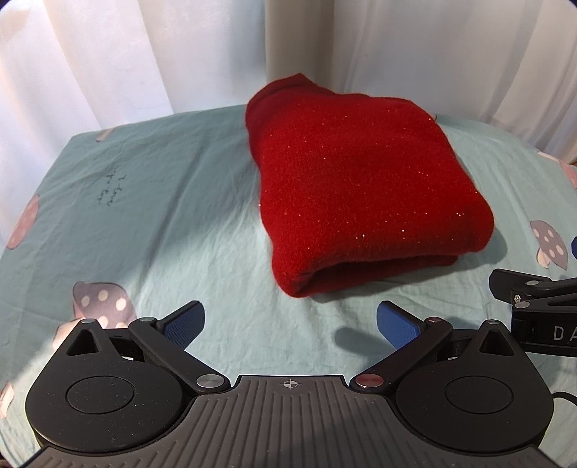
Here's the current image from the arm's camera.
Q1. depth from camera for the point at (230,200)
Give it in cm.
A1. 30.4 cm, roughly.

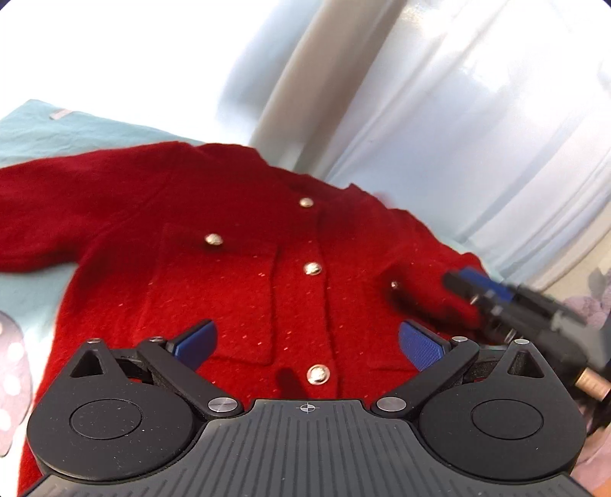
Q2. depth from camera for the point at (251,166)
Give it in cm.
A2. 39.2 cm, roughly.

